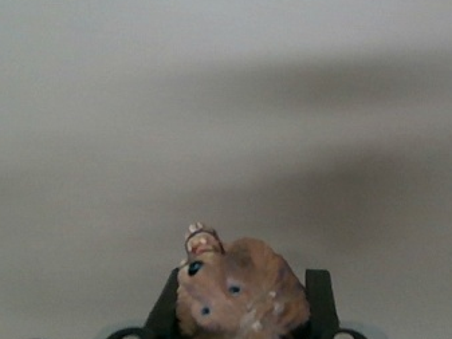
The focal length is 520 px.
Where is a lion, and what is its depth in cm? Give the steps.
Pixel: (240, 312)
Edges: (179, 321), (309, 321)
Apparent size = 309 − 179 = 130 px
Real size ≈ 3.3 cm
Depth = focal length × real size / apparent size = 520 × 3.3 / 130 = 13.2 cm
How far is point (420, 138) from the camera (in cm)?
31.4
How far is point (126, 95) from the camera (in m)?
0.317
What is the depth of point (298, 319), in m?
0.133
